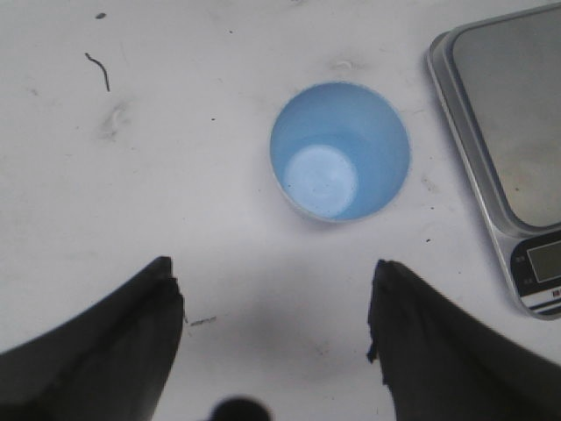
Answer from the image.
what is distance of the surface at x=494, y=166 to the camera
Use centimeters. Answer in JSON.
Answer:
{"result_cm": 27.2}
what is distance of the surface at x=351, y=30 to the camera
Use centimeters. Answer in JSON.
Answer:
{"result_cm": 33.0}
what is distance of the surface at x=372, y=124 to the camera
Use centimeters. Answer in JSON.
Answer:
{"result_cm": 24.8}
what is distance of the surface at x=55, y=73 to the camera
Use centimeters. Answer in JSON.
Answer:
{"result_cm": 31.2}
